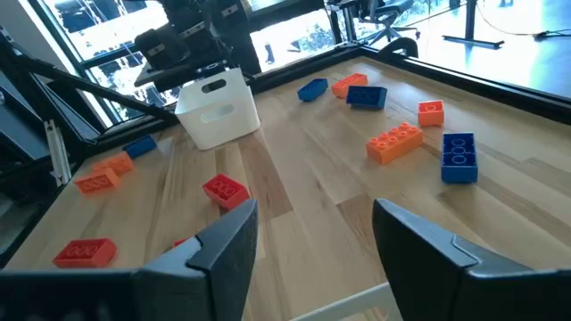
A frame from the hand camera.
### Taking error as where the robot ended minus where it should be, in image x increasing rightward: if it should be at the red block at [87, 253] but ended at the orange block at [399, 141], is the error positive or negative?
positive

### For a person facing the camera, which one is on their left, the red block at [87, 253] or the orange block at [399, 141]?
the orange block

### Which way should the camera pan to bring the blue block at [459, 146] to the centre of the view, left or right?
right

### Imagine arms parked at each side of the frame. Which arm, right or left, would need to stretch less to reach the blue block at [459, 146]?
right

